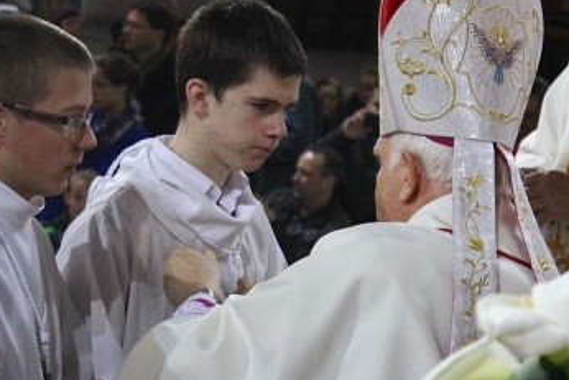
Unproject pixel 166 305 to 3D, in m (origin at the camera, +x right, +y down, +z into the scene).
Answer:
(-0.28, 0.27, 3.43)

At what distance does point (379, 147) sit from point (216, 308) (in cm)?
43

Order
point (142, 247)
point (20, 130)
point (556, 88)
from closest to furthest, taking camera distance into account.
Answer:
point (20, 130) < point (142, 247) < point (556, 88)

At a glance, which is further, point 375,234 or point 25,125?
point 25,125

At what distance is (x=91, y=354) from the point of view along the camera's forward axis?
3.25m

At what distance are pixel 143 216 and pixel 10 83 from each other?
657mm

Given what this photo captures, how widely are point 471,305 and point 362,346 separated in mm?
194

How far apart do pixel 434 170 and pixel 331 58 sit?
33.1ft

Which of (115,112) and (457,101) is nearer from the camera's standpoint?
(457,101)

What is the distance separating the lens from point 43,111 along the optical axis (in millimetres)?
2910

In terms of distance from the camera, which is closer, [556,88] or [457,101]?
[457,101]

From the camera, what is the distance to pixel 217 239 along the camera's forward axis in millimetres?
3499

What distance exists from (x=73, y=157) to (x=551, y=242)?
1.41m

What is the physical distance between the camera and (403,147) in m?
2.59

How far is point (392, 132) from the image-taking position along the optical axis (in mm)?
2609

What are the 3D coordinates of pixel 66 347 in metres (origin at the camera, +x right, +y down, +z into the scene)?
(-0.48, 0.35, 3.21)

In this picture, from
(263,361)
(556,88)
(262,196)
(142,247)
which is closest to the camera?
(263,361)

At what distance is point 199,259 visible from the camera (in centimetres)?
337

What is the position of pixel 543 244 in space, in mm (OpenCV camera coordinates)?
(448, 94, 2523)

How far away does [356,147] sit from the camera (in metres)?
7.77

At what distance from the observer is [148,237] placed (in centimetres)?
345

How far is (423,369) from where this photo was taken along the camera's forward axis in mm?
2283

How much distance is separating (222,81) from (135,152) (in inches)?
13.2
